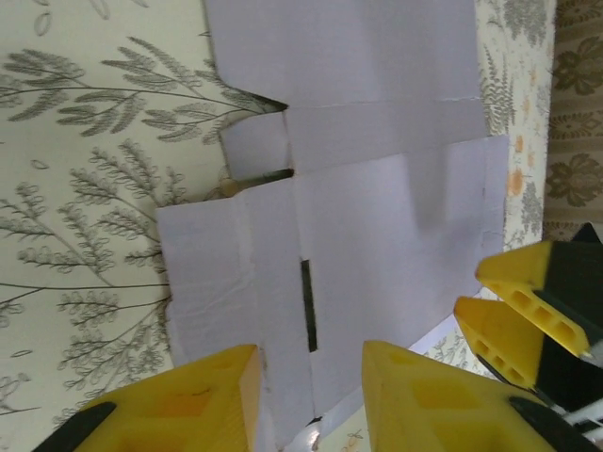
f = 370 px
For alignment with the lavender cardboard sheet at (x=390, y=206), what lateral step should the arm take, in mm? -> Approximately 49 mm to the right.
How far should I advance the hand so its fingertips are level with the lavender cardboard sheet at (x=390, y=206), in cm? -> 13.3 cm or so.
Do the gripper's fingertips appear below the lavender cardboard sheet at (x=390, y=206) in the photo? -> Yes.
